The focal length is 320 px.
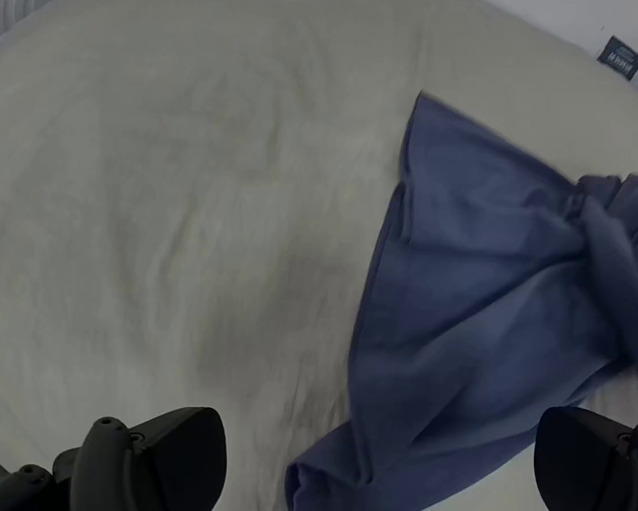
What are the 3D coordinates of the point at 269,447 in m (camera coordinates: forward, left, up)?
(0.146, 0.029, -0.096)

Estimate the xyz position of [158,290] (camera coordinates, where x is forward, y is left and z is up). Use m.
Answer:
(0.181, 0.097, -0.020)

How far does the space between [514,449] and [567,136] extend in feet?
1.284

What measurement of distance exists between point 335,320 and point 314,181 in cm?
10.3

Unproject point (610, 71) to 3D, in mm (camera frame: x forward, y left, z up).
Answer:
(627, -893, 610)

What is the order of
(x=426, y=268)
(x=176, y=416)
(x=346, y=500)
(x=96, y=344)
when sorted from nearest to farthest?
(x=176, y=416) < (x=346, y=500) < (x=96, y=344) < (x=426, y=268)

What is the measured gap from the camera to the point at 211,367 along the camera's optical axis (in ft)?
0.536

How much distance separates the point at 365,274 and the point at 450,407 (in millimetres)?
95

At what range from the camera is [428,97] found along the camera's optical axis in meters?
0.303

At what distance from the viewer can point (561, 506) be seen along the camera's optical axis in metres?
0.052

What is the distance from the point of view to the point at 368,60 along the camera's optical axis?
0.327 m

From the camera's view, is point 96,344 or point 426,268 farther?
point 426,268

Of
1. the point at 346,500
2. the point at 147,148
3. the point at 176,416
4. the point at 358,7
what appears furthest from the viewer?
the point at 358,7

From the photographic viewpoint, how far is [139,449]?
2.19 inches

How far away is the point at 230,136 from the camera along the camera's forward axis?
246 mm

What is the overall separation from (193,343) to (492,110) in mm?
372

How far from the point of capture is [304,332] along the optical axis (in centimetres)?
17.8

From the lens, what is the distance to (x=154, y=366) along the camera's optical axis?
6.29 inches

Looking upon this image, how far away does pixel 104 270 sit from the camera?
18.4 cm

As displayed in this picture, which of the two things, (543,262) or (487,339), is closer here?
(487,339)

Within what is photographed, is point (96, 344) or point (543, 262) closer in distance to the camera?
point (96, 344)

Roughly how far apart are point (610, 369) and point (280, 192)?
289mm

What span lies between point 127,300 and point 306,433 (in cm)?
12.8
